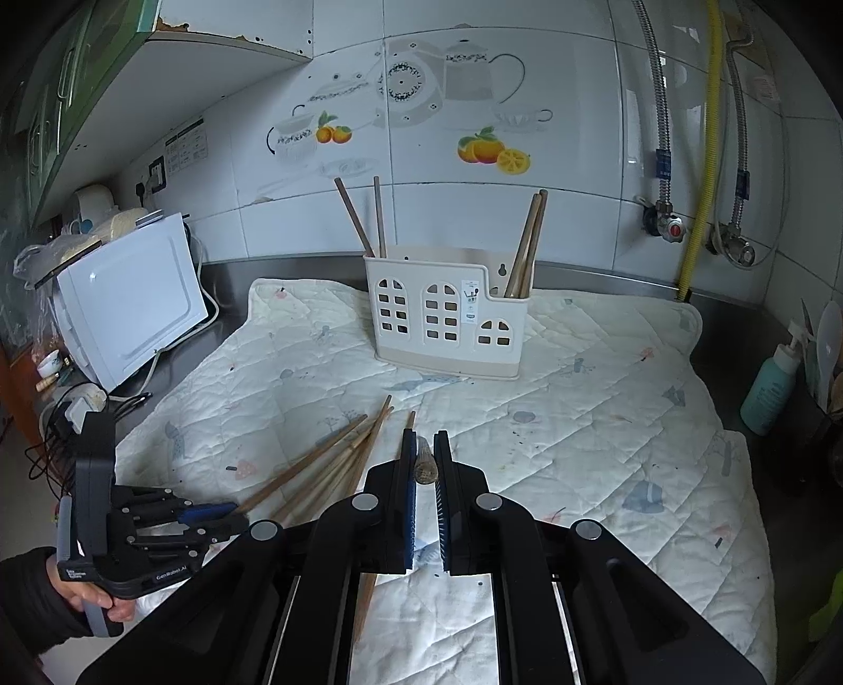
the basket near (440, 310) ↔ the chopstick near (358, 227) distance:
13 cm
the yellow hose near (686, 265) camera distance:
34 cm
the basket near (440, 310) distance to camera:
36 cm
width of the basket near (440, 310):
19 cm
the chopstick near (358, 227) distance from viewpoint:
34 cm
